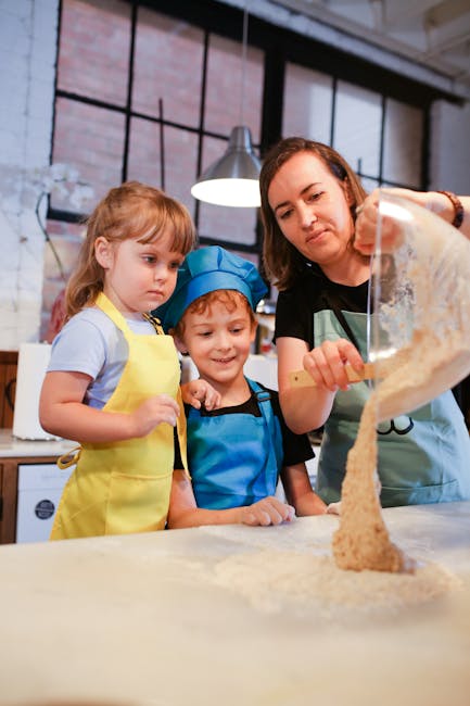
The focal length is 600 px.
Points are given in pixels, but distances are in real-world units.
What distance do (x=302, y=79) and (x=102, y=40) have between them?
1.58 metres

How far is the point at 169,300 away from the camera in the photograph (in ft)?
4.20

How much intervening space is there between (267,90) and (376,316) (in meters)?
3.97

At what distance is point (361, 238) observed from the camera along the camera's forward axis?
36.0 inches

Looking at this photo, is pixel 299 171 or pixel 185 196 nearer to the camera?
pixel 299 171

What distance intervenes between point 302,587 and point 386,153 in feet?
15.9

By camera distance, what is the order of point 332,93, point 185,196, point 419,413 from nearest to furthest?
point 419,413 < point 185,196 < point 332,93

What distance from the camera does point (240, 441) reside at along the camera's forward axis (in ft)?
3.95

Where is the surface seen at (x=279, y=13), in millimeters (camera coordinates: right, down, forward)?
(308, -2351, 4129)

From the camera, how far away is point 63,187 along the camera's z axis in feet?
10.6

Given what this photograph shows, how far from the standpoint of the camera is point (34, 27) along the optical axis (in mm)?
3150

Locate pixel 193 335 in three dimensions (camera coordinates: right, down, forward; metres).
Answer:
(-0.09, -0.04, 1.25)

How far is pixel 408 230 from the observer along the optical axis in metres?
0.68

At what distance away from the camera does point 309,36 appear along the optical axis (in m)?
4.31

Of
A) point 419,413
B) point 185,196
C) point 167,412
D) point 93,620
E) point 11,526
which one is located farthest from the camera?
point 185,196

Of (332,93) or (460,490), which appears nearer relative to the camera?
(460,490)

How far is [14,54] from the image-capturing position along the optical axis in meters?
3.10

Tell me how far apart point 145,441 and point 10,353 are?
210 cm

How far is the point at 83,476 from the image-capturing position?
42.8 inches

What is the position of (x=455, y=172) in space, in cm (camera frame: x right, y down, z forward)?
(187, -153, 504)

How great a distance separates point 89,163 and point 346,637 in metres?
3.28

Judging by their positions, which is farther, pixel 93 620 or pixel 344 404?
pixel 344 404

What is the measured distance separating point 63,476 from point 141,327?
1203mm
